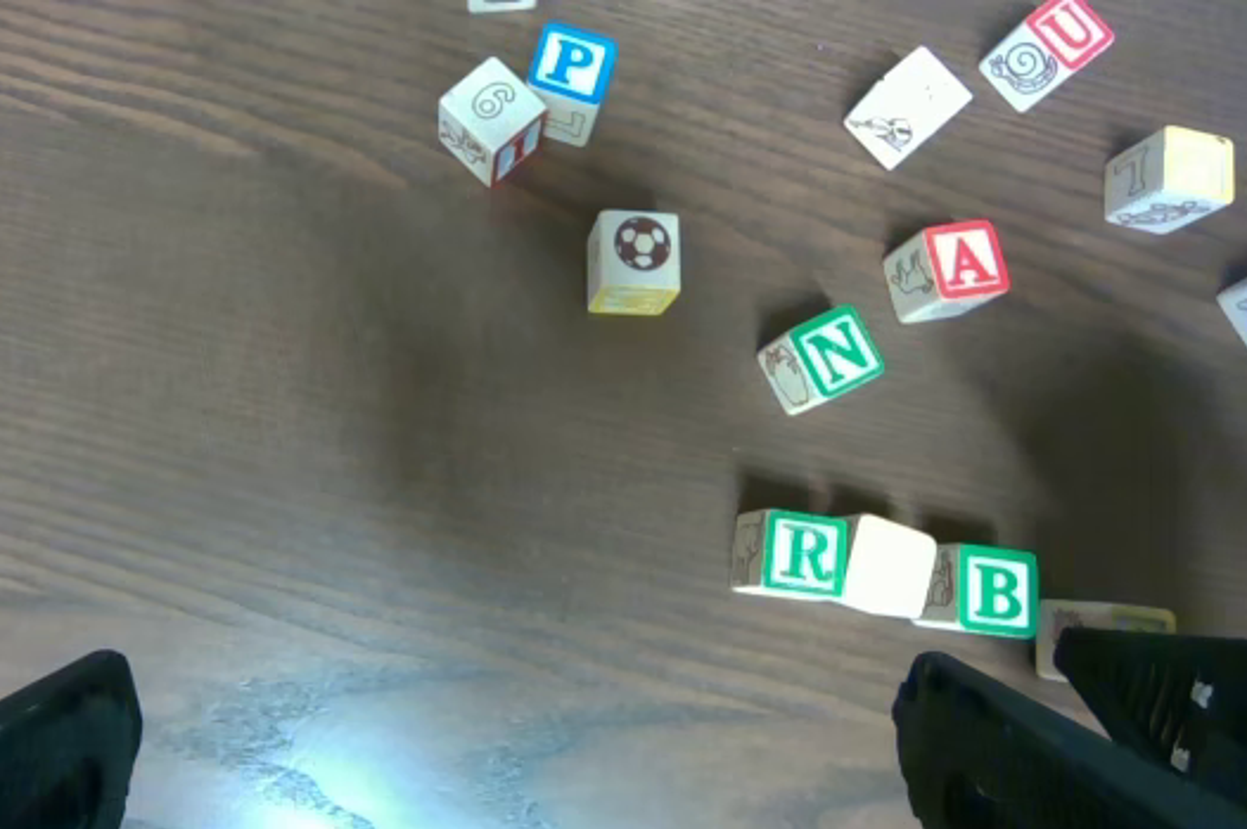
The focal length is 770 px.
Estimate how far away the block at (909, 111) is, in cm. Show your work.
Physical size ≈ 3.0 cm
Edge pixels: (882, 81), (931, 135)
Size in pixels = √((931 - 882)² + (135 - 81)²) = 73 px
Distance from the camera = focal length × physical size / size in pixels = 770 × 3.0 / 73 = 31.6 cm
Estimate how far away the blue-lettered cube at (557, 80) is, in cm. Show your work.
Physical size ≈ 3.0 cm
Edge pixels: (529, 72), (604, 95)
Size in pixels = √((604 - 529)² + (95 - 72)²) = 78 px
Distance from the camera = focal length × physical size / size in pixels = 770 × 3.0 / 78 = 29.6 cm
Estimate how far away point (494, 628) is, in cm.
28.4
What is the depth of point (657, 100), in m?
0.33
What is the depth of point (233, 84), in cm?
31.5
